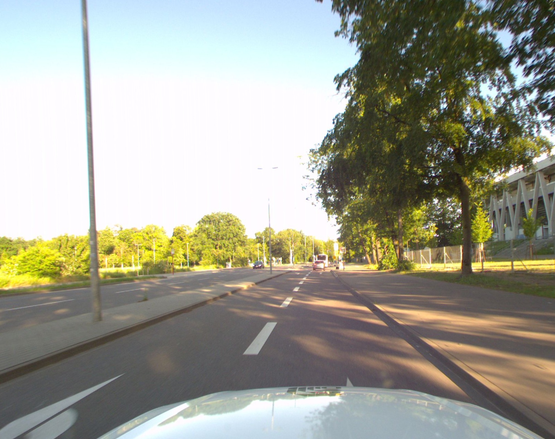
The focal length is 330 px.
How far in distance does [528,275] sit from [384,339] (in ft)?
42.9

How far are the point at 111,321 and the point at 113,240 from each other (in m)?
36.4

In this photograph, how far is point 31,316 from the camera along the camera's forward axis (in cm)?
1047

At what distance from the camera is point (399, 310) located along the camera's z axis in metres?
8.56

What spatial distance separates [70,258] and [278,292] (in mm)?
27314

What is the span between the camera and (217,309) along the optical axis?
1057cm

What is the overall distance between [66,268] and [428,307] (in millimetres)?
33995

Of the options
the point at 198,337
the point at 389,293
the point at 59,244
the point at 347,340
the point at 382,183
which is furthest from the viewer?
the point at 59,244

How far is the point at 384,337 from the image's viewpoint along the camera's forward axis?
6078 mm

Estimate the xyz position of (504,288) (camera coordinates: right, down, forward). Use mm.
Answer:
(8343, 2464, 11179)

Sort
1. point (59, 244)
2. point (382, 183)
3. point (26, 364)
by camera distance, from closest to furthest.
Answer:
point (26, 364) < point (382, 183) < point (59, 244)

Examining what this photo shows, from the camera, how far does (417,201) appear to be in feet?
61.2

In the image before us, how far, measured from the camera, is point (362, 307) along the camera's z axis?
10078 mm

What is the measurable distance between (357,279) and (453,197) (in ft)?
26.3

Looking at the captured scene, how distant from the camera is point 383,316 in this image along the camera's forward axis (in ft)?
27.8

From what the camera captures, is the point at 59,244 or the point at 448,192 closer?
the point at 448,192

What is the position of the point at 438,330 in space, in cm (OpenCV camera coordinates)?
(316, 212, 600)

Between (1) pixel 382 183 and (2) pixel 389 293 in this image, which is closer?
(2) pixel 389 293

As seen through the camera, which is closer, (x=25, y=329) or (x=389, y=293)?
(x=25, y=329)

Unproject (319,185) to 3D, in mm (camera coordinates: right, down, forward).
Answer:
(2160, -1615, 16440)

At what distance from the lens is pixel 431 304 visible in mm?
9161

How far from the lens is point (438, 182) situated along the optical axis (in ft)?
63.2

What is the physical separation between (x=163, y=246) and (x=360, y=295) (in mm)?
47091
